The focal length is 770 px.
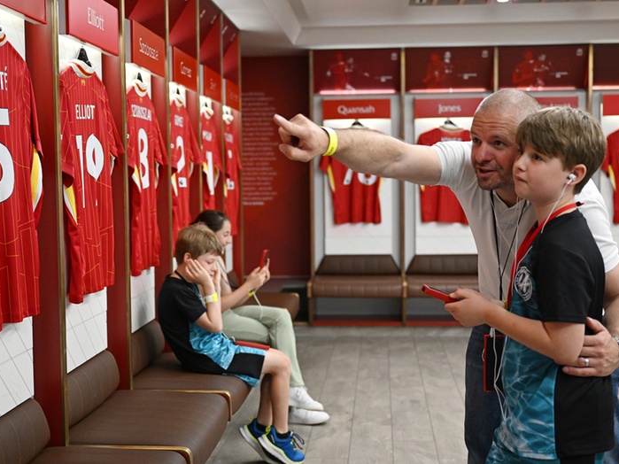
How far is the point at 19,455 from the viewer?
2.72m

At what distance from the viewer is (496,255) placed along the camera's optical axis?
214cm

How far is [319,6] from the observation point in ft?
21.8

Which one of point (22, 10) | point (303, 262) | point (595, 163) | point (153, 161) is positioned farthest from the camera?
point (303, 262)

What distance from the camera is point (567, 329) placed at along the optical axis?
1616 millimetres

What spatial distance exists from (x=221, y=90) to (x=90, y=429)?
362 cm

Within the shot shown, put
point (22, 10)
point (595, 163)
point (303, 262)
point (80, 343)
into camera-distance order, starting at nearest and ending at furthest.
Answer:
point (595, 163) → point (22, 10) → point (80, 343) → point (303, 262)

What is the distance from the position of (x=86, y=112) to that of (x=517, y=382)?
240 cm

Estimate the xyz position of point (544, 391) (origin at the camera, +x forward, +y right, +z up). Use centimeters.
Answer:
(170, 52, -35)

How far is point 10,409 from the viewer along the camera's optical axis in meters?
2.87

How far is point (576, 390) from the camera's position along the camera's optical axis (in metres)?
1.68

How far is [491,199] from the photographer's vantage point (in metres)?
2.14

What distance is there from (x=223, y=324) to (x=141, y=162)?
3.93 ft

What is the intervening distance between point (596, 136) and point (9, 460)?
7.08ft

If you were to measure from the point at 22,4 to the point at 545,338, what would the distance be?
2.14 meters

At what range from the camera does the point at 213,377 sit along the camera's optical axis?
385 cm

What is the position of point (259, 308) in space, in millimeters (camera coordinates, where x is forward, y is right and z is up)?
(4917, -322, -488)

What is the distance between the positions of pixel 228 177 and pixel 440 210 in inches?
90.6

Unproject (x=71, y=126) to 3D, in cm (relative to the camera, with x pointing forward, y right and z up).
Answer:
(328, -101, 45)

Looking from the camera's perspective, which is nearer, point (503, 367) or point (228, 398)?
point (503, 367)

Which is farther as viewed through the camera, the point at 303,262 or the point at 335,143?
the point at 303,262

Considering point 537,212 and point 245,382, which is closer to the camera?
point 537,212

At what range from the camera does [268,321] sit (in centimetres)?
484
